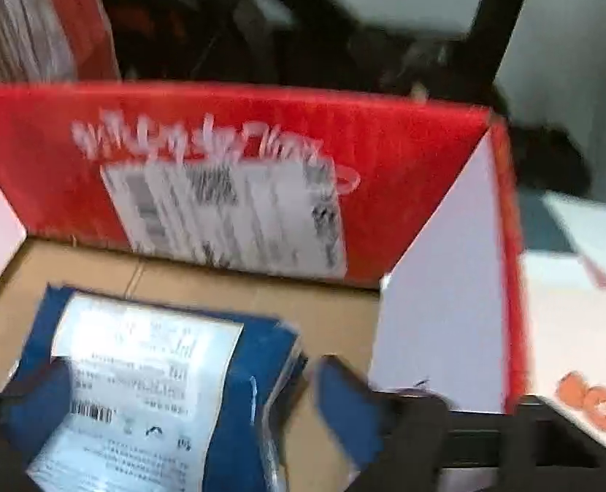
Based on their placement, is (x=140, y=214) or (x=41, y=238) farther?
(x=41, y=238)

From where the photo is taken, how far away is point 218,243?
0.999ft

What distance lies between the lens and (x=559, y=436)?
0.268 ft

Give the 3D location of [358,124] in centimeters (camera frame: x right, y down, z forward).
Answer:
(2.5, -5.3, 23.8)

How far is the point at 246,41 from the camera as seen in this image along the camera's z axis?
2.772ft

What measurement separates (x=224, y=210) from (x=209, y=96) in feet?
0.219

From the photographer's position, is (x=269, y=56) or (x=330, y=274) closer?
(x=330, y=274)

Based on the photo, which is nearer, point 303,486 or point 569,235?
point 303,486

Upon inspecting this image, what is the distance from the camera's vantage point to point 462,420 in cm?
8.9

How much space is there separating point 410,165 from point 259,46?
68.2 cm

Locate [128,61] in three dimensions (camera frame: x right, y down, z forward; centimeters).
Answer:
(-30.9, -34.0, 92.1)

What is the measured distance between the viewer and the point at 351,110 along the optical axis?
23.4 cm

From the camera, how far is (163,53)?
2.929 feet

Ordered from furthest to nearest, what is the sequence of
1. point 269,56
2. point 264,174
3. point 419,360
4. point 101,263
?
1. point 269,56
2. point 101,263
3. point 264,174
4. point 419,360

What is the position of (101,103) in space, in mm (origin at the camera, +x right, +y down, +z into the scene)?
(-99, -72, 254)

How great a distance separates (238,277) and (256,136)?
100mm

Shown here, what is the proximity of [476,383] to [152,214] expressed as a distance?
0.205 meters

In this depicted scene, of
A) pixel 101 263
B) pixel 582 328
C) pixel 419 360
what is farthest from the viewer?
pixel 101 263

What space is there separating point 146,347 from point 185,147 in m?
0.100

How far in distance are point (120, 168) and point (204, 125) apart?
61mm

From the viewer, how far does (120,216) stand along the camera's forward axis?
30.6cm

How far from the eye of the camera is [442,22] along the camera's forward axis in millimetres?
1012

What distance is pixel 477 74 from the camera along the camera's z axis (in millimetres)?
796
